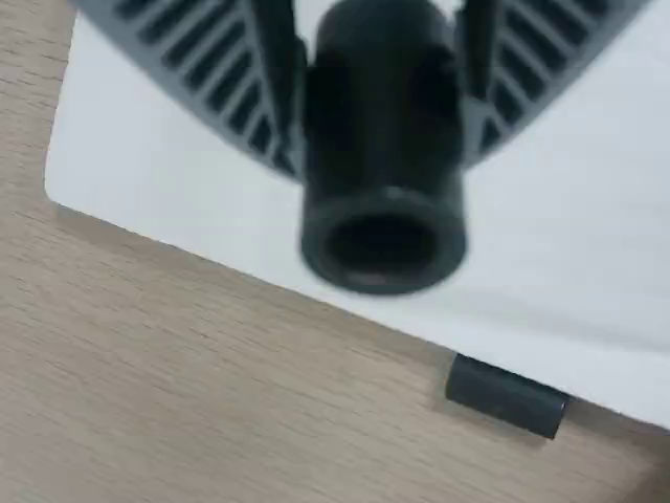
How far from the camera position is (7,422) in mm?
240

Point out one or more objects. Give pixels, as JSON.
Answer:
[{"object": "sleeve", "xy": [383, 210]}]
